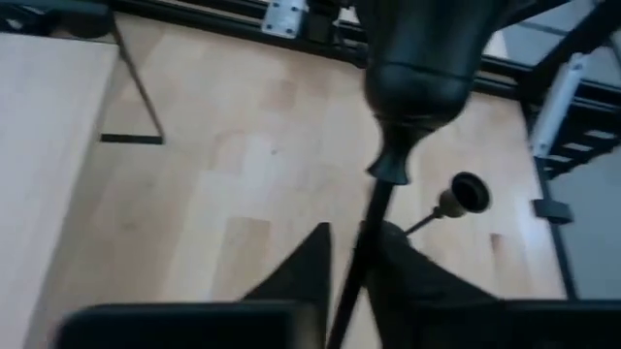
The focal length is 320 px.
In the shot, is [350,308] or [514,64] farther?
[514,64]

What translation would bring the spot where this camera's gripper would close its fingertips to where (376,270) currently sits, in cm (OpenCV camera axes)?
(0.7, 0.6, -2.6)

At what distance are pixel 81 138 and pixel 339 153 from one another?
0.284m

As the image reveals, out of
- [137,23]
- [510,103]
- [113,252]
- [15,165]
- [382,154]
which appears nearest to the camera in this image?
[382,154]

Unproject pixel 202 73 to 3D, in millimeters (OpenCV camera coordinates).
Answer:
(-156, -148, 442)

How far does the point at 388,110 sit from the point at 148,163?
1.188ft

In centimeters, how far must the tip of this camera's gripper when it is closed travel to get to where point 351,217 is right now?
27.7

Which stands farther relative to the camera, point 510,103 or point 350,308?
point 510,103

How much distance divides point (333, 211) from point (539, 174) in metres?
0.330

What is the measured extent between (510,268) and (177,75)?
1.660 feet

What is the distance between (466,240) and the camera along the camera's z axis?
1.297ft

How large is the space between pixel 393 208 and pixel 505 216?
0.526 feet

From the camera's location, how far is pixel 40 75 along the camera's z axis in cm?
23.2

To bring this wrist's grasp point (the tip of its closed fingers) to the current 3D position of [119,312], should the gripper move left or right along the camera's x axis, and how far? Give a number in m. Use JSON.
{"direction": "left", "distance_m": 0.032}

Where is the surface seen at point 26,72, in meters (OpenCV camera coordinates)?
(-0.213, -0.078, 0.231)

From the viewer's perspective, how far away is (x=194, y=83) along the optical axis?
1.414 feet

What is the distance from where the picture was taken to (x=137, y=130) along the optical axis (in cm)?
38.5

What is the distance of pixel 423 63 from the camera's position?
0.230ft

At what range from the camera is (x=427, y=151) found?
1.475 ft

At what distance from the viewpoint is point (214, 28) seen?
47.5 centimetres

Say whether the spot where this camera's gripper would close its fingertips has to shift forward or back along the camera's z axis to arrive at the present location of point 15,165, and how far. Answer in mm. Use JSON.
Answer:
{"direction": "forward", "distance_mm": 91}

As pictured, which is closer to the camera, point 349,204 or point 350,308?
point 350,308

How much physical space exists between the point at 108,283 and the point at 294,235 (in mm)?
193

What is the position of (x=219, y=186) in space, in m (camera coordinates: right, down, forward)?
(-0.110, 0.011, 0.372)

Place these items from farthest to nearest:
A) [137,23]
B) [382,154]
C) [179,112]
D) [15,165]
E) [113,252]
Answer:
[137,23]
[179,112]
[113,252]
[15,165]
[382,154]

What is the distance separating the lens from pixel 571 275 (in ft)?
1.305

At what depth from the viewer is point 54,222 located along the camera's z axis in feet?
0.621
